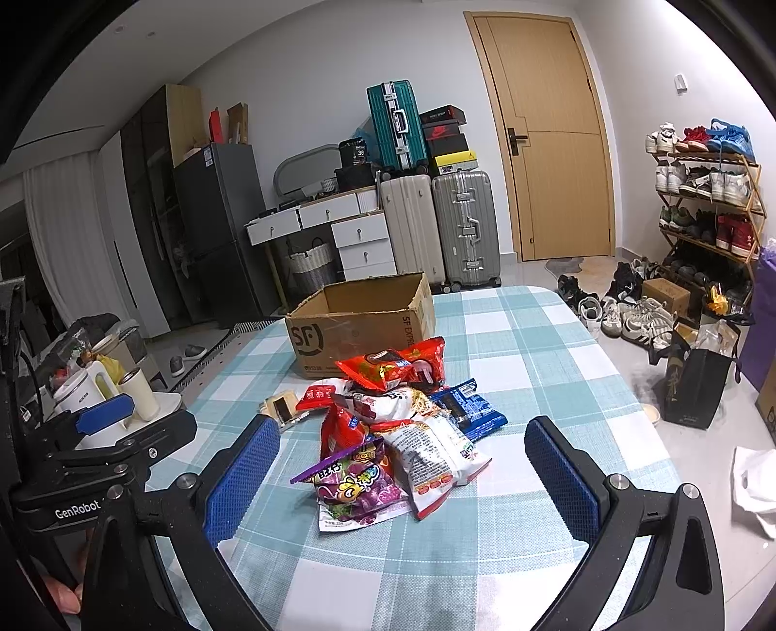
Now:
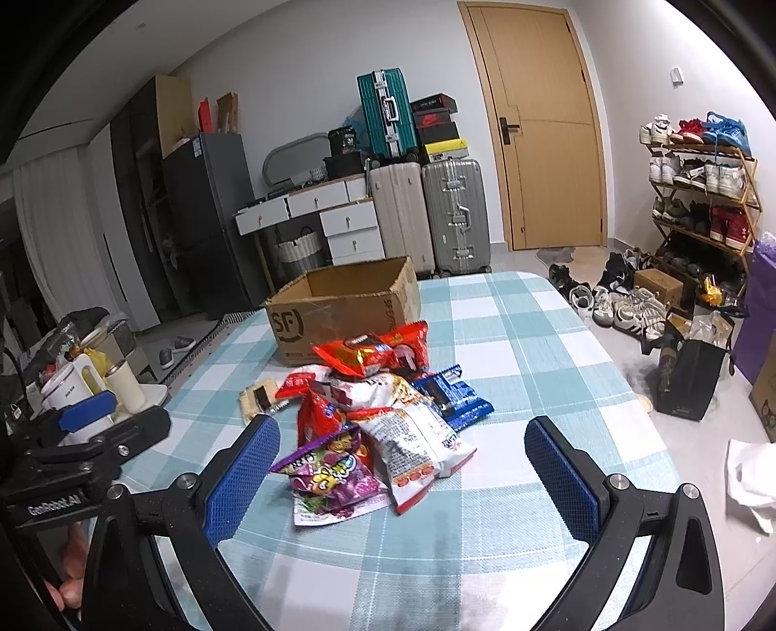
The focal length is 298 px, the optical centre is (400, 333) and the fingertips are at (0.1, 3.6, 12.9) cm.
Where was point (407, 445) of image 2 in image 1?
[428, 455]
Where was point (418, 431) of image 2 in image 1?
[438, 442]
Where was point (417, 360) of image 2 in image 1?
[434, 375]
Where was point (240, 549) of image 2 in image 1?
[262, 554]
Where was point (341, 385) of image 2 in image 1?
[363, 398]
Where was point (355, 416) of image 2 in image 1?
[378, 428]
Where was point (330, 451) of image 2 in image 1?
[355, 461]
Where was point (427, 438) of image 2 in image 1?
[447, 448]
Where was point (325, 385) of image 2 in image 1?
[348, 398]
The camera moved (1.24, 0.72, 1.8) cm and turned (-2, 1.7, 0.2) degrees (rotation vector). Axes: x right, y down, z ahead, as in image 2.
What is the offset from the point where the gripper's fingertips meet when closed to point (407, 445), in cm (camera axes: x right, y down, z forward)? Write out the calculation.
In image 1: (428, 455)
Lens distortion: too large to triangulate
Estimated depth ≈ 25.1 cm
Right of the camera ≈ 0.7 cm
Down from the camera ≈ 9.9 cm
From the fingertips = (right, down, depth) - fingertips = (0.7, 9.9, 25.1) - (0.1, 3.6, 12.9) = (0.6, 6.3, 12.2) cm
Between the fingers? no
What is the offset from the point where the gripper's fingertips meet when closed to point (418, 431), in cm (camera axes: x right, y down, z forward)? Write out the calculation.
In image 1: (438, 442)
Lens distortion: too large to triangulate
Estimated depth ≈ 26.0 cm
Right of the camera ≈ 1.7 cm
Down from the camera ≈ 8.9 cm
From the fingertips = (right, down, depth) - fingertips = (1.7, 8.9, 26.0) - (0.1, 3.6, 12.9) = (1.6, 5.3, 13.1) cm
Between the fingers? no
